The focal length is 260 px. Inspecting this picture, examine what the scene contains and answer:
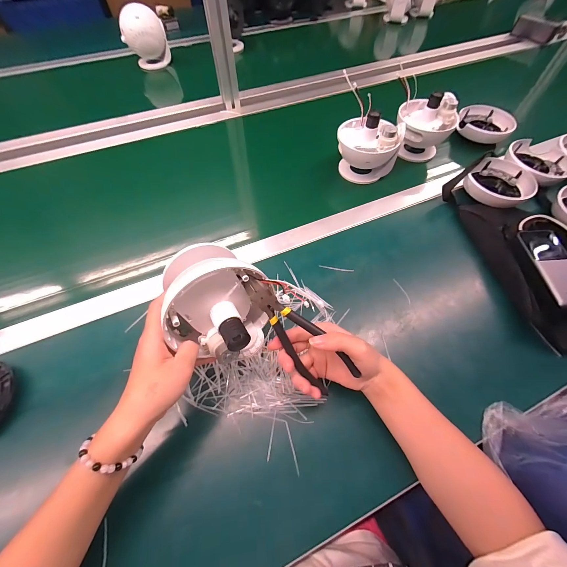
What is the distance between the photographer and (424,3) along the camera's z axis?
1.007 m

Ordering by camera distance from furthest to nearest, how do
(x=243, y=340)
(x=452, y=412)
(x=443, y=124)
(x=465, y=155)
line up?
(x=465, y=155), (x=443, y=124), (x=452, y=412), (x=243, y=340)

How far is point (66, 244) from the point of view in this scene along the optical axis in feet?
1.958

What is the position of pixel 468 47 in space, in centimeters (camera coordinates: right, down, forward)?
(66.7, -84.8, 93.1)

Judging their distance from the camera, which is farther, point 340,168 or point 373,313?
point 340,168

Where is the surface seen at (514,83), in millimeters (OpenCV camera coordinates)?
(888, -766, 992)

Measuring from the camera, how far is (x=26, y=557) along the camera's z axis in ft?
0.641

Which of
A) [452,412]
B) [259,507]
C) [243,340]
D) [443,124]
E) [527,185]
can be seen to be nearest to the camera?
[243,340]

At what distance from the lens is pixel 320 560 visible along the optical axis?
0.342 metres

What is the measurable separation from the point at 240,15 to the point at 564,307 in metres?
1.156

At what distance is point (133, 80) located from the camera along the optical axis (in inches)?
34.87

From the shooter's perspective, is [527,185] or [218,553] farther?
[527,185]

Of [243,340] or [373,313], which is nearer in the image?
[243,340]

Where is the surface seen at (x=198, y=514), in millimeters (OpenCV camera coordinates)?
(-89, 243, 272)

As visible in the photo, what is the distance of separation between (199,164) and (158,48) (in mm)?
457

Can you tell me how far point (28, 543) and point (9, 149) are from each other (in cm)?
75.4

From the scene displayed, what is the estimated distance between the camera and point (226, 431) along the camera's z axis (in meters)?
0.307

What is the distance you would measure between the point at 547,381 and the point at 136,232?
82.7cm

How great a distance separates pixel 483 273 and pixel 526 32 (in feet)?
3.803

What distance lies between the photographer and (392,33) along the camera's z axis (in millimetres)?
1053

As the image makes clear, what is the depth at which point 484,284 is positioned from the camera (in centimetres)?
41.9

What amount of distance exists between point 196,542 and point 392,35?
1.594m

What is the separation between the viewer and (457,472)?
244 millimetres
